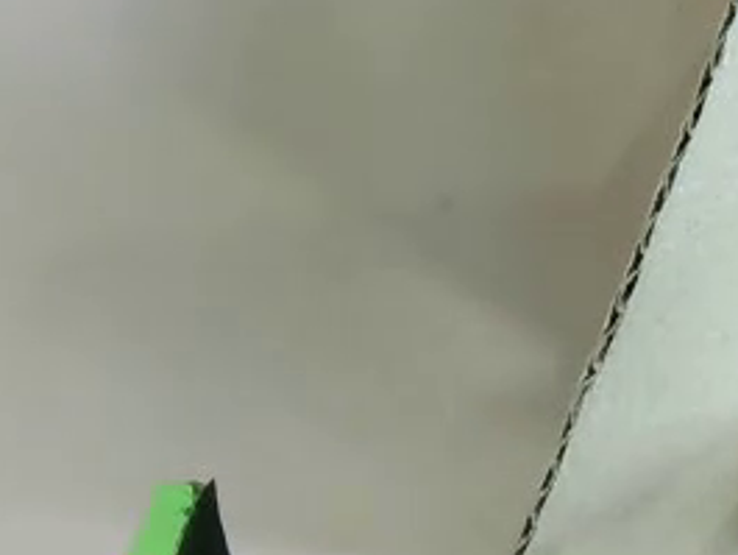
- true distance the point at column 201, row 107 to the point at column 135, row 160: 2.1 cm
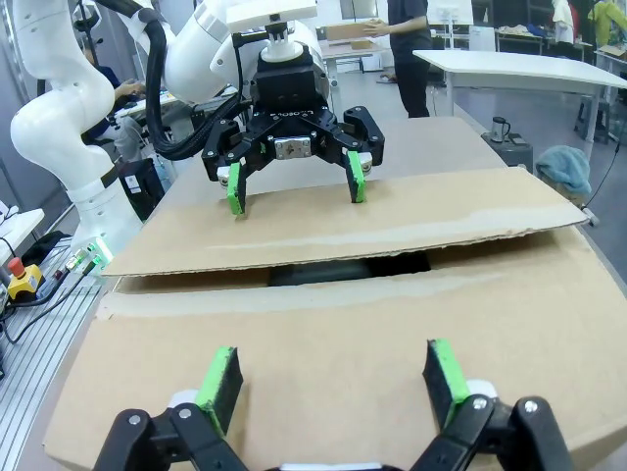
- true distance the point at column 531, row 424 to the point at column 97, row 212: 77.6 cm
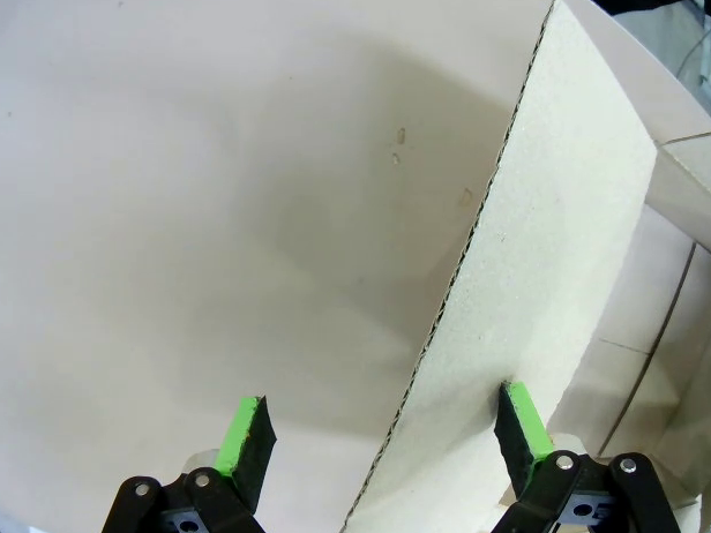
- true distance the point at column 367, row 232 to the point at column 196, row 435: 18.7 cm
